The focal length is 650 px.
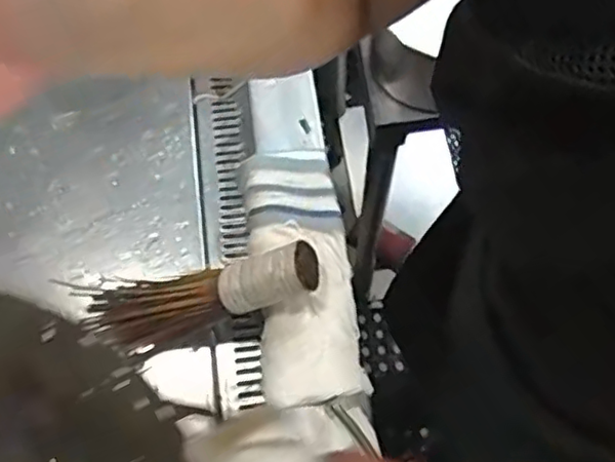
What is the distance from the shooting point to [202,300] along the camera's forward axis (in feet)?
2.087

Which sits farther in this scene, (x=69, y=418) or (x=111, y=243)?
(x=111, y=243)

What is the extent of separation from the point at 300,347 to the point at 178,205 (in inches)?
9.85

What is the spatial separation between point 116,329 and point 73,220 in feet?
0.492

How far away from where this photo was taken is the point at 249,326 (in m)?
0.707

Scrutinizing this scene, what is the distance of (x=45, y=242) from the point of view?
28.55 inches

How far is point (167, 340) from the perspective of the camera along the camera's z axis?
672mm

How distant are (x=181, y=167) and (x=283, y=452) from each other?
1.579ft

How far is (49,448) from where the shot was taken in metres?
0.550

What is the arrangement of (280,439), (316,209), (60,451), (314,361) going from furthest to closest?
(316,209)
(314,361)
(60,451)
(280,439)

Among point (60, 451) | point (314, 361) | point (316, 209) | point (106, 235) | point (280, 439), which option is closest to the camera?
point (280, 439)

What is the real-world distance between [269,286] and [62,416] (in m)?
0.213

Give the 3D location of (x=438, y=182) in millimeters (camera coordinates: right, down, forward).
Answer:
(235, -87, 1164)

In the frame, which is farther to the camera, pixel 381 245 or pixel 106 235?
pixel 381 245

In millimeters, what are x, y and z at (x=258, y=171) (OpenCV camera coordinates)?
(-52, -63, 696)

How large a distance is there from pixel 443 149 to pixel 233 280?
57.6cm

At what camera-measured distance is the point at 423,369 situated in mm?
859

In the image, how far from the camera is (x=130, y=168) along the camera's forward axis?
768 millimetres

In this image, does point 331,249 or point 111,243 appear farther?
point 111,243

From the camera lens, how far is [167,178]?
30.41 inches

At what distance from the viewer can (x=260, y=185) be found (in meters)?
0.689

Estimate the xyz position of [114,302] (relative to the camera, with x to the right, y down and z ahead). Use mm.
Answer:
(-201, 74, 673)

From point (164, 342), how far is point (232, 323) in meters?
0.075
